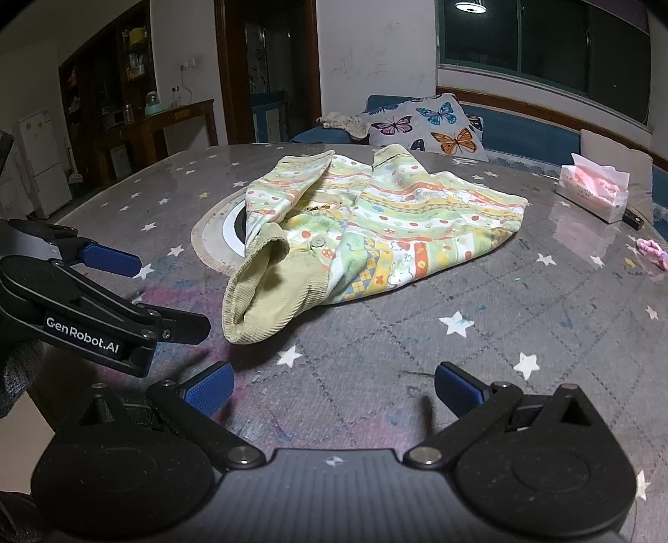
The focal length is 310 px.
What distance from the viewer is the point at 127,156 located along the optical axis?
336.5 cm

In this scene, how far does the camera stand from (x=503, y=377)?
171 mm

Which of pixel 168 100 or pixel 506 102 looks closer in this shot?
pixel 506 102

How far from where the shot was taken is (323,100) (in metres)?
1.91

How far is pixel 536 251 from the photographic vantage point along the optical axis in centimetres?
28.4

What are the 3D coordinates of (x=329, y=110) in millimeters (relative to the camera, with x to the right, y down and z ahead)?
(-34, -1257, 1951)

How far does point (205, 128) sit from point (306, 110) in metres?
1.61

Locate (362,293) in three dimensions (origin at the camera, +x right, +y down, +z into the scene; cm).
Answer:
(2.1, 0.4, 22.9)

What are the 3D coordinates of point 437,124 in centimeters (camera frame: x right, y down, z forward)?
(54.7, -86.6, 141.4)

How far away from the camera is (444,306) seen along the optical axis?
225 mm

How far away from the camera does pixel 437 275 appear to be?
25.6cm

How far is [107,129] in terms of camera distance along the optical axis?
306.0 centimetres

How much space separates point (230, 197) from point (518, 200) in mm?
408

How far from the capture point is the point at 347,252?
22.7 cm

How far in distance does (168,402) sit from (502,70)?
9.440 feet

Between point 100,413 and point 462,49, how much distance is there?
2897 mm

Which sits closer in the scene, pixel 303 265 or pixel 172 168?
pixel 303 265

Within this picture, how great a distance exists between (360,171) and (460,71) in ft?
7.20

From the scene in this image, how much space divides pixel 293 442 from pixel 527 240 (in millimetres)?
317

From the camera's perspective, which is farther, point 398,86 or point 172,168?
point 398,86

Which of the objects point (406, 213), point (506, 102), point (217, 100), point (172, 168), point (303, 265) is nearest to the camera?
point (303, 265)

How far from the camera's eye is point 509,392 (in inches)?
3.17

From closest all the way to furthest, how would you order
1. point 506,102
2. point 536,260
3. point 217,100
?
point 536,260, point 506,102, point 217,100
